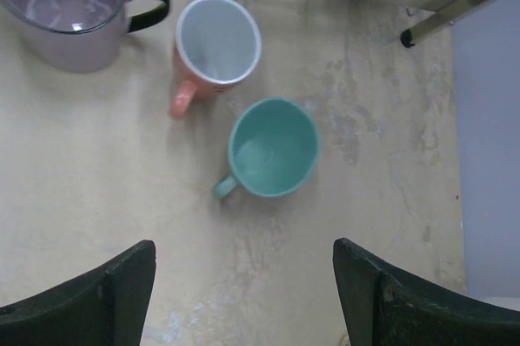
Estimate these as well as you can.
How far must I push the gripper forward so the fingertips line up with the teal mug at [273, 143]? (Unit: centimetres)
20.4 centimetres
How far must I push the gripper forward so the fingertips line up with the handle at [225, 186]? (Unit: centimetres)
12.9 centimetres
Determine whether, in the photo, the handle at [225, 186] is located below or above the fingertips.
above
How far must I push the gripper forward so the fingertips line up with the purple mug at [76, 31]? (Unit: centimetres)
16.2 centimetres
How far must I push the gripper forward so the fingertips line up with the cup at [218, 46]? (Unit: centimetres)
21.9 centimetres
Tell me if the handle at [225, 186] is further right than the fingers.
no
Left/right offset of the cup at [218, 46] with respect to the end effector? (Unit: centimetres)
left 2.3 centimetres
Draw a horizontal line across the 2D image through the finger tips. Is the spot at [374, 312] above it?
no
